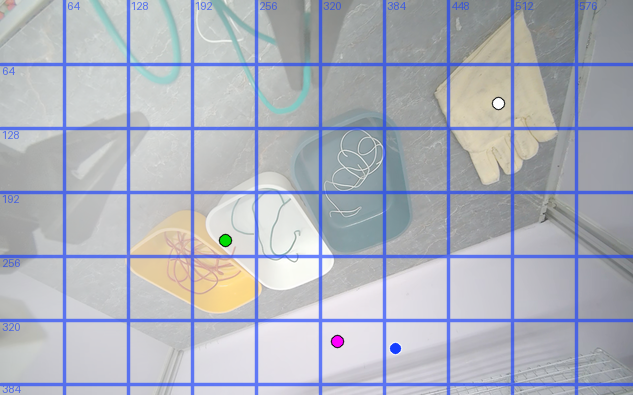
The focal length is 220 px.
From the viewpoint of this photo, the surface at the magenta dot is 59 cm away.
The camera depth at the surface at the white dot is 36 cm.
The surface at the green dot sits 41 cm from the camera.
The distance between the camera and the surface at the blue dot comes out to 53 cm.
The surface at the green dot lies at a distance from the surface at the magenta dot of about 40 cm.
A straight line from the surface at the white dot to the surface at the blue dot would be 51 cm long.
